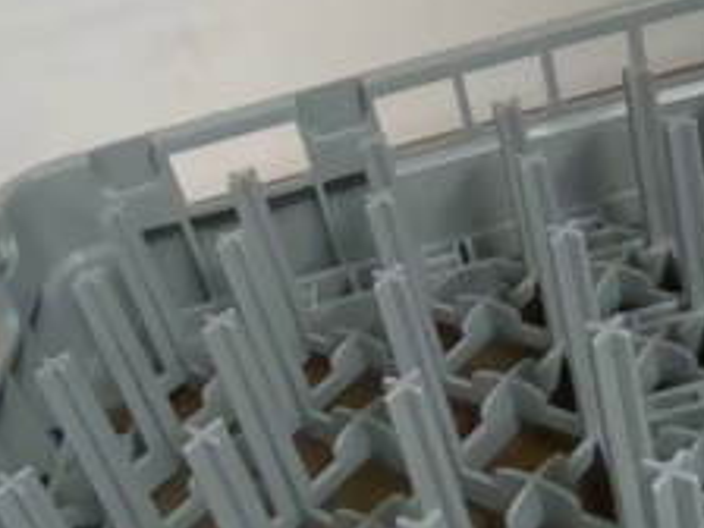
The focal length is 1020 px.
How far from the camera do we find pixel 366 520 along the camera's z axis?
0.321 m

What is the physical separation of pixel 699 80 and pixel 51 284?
299mm

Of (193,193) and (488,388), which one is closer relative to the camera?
(488,388)

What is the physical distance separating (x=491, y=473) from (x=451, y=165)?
153mm

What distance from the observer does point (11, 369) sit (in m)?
0.399

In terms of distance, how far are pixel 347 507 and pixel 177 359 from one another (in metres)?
0.142

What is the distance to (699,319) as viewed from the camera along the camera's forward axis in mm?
374

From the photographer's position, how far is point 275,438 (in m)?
0.338

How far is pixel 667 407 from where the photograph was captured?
0.343m

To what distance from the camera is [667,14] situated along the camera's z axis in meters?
0.434

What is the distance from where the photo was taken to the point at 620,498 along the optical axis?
0.919 ft

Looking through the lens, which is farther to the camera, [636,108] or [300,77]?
[300,77]

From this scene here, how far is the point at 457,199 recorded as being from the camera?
0.450 m

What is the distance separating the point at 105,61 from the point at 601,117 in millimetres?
302

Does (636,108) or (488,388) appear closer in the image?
(488,388)

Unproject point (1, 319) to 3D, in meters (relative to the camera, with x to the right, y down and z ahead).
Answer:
(-0.136, 0.021, 0.407)

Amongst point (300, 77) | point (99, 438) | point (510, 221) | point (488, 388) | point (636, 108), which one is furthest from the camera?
point (300, 77)

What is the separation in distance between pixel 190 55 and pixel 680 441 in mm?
379

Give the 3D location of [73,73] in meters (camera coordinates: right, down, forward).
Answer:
(-0.159, -0.110, 0.597)

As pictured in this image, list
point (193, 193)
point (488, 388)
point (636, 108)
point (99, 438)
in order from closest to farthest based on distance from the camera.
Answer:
point (99, 438) → point (488, 388) → point (636, 108) → point (193, 193)

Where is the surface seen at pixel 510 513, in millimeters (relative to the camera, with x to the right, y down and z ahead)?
(48, 75, 307)

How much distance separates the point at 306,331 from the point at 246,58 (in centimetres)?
22.0

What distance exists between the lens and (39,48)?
589mm
